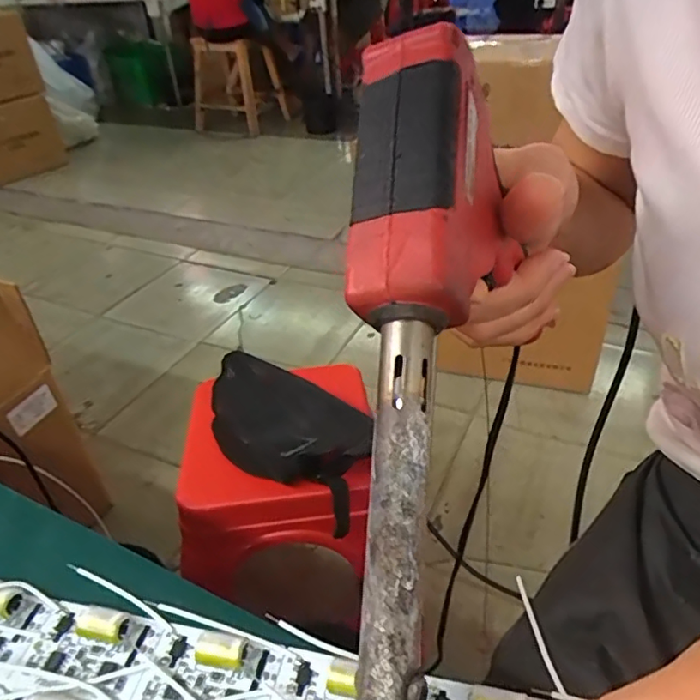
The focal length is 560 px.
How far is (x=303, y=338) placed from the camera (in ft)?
4.99

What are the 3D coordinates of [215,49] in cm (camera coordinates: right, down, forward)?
(-50.9, -114.0, 212.1)

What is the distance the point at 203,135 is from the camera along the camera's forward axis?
266.3cm

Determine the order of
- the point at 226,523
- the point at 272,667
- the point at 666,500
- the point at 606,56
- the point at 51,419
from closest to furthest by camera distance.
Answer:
the point at 272,667 → the point at 606,56 → the point at 666,500 → the point at 226,523 → the point at 51,419

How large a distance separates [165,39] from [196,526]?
2231 mm

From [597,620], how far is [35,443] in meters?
0.98

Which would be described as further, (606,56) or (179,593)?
(606,56)

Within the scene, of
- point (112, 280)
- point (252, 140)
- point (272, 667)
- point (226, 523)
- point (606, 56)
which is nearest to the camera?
point (272, 667)

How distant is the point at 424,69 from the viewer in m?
0.15

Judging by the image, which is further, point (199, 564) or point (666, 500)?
point (199, 564)

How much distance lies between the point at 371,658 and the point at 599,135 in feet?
0.99

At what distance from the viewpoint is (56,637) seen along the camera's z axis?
0.16 m

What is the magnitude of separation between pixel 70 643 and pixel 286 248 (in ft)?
5.97

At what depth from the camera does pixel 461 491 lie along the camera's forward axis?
1.08 m

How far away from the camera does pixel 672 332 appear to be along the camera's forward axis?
0.731 feet

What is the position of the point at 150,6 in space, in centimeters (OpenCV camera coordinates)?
(-74.8, -128.8, 209.7)

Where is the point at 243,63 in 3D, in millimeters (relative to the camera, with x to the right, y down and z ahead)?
(-425, -1142, 2227)

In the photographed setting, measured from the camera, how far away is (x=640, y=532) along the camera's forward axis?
0.31 metres

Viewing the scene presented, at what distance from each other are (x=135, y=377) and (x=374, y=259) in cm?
150.4

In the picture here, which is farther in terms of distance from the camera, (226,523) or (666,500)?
(226,523)

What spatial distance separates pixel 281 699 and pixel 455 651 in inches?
32.91

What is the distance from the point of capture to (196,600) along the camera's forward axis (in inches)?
6.35

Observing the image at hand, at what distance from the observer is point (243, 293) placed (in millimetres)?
1762
